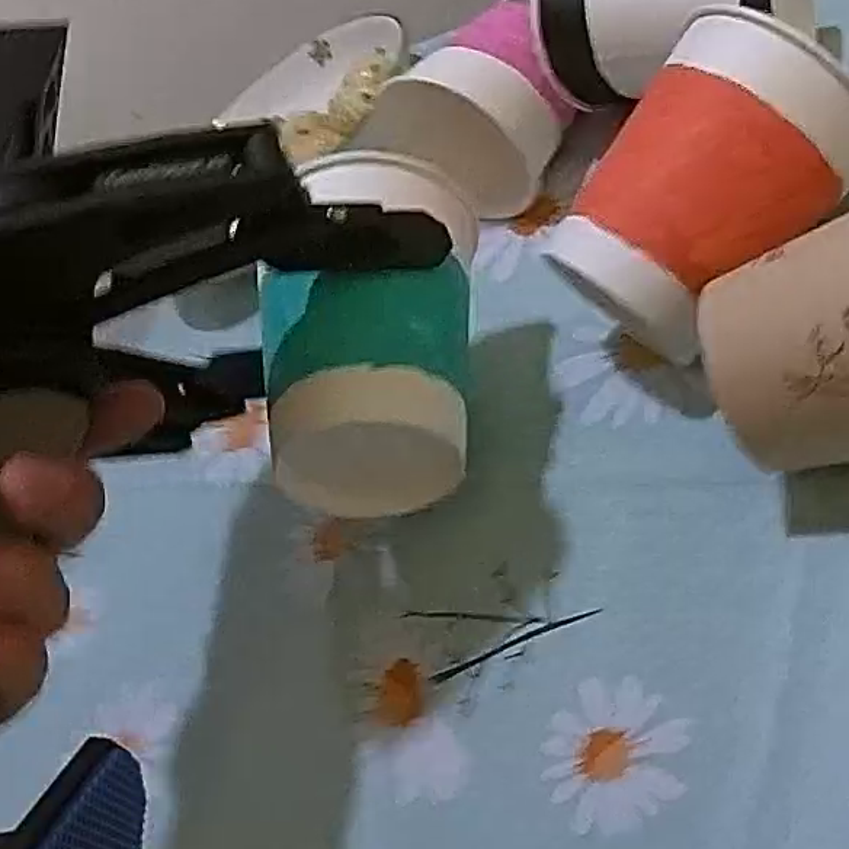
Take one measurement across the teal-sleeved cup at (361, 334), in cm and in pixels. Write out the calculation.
Actual size ~ 5.8 cm
Opposite edges: (263, 330), (469, 339)
Size in pixels = sqrt((469 - 263)**2 + (339 - 330)**2) = 206 px
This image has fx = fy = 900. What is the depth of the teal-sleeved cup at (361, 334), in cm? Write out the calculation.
Depth = focal length * actual size / size in pixels = 900 * 5.8 / 206 = 25.3 cm
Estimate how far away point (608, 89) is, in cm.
31.5
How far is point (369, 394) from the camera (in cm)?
23.1
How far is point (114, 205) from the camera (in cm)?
17.3
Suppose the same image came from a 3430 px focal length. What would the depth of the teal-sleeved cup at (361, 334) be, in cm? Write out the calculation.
Depth = focal length * actual size / size in pixels = 3430 * 5.8 / 206 = 96.6 cm
